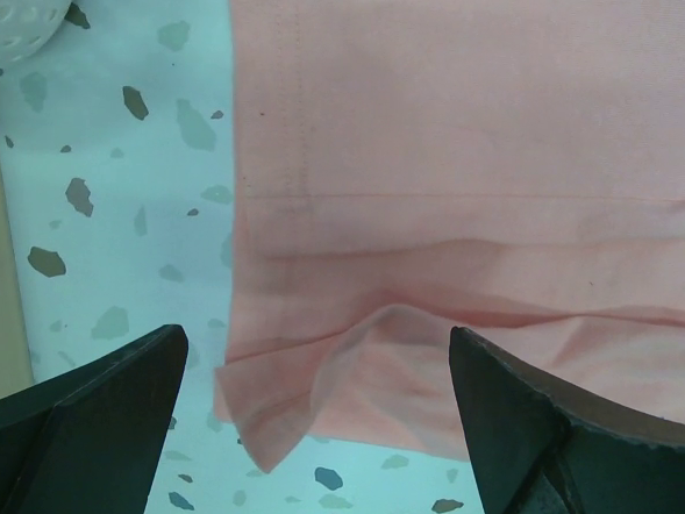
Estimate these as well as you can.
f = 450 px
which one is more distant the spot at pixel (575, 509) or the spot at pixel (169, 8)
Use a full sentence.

When the spot at pixel (575, 509) and the spot at pixel (169, 8) are compared by camera distance, the farther is the spot at pixel (169, 8).

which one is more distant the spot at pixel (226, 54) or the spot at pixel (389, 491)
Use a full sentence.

When the spot at pixel (226, 54) and the spot at pixel (389, 491) are compared by camera distance, the farther is the spot at pixel (389, 491).

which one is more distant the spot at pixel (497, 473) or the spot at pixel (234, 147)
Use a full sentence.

When the spot at pixel (497, 473) and the spot at pixel (234, 147) are compared by camera distance, the farther is the spot at pixel (234, 147).

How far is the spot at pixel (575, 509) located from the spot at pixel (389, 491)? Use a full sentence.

Going straight from the spot at pixel (575, 509) to the spot at pixel (389, 491) covers 17.0 cm.

